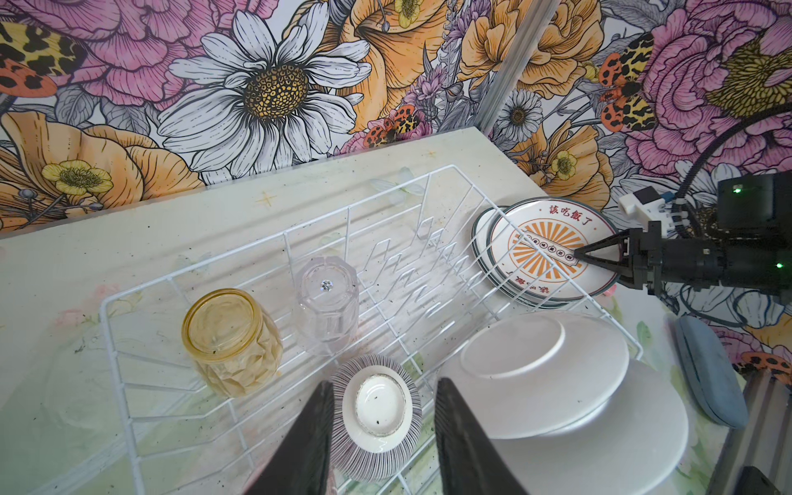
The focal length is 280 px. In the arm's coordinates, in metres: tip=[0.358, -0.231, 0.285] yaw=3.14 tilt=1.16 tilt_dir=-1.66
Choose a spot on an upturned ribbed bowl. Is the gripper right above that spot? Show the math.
Upturned ribbed bowl: pixel (376, 416)
Where the gripper would land: (335, 455)
Gap right in the picture ≈ 0.031 m
Gap up in the picture ≈ 0.024 m
Picture right, in the arm's axes = (cos(yaw), sin(yaw)) = (cos(3.14), sin(3.14)) = (-1.000, 0.002)
Picture up, in the arm's axes = (-sin(yaw), cos(yaw)) = (-0.002, -1.000)
Move = gap right × picture right + gap up × picture up = 0.031 × (-1.000, 0.002) + 0.024 × (-0.002, -1.000) = (-0.031, -0.024) m
Target = tip + move = (0.358, -0.231) + (-0.031, -0.024) = (0.327, -0.255) m
Distance to move = √((-0.031)² + (-0.024)²) = 0.039 m
Lined up (within 0.02 m)? 0.039 ≥ 0.02, so no
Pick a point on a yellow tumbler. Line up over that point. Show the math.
Yellow tumbler: pixel (231, 340)
Where the gripper would land: (335, 455)
Gap right in the picture ≈ -0.102 m
Gap up in the picture ≈ 0.068 m
Picture right, in the arm's axes = (cos(yaw), sin(yaw)) = (cos(3.14), sin(3.14)) = (-1.000, 0.002)
Picture up, in the arm's axes = (-sin(yaw), cos(yaw)) = (-0.002, -1.000)
Move = gap right × picture right + gap up × picture up = -0.102 × (-1.000, 0.002) + 0.068 × (-0.002, -1.000) = (0.102, -0.068) m
Target = tip + move = (0.358, -0.231) + (0.102, -0.068) = (0.460, -0.299) m
Distance to move = √(0.102² + (-0.068)²) = 0.123 m
Lined up before moving (within 0.02 m)? 0.123 ≥ 0.02, so no
